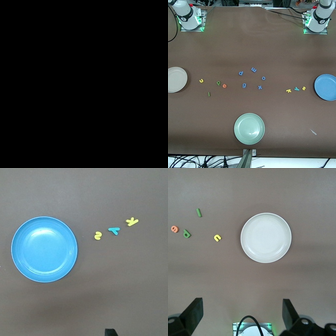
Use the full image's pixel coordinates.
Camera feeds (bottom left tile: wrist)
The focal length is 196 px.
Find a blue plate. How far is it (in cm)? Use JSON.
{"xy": [44, 249], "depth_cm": 60.0}
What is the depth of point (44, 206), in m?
0.59
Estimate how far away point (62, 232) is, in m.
0.59
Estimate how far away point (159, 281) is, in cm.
62.5
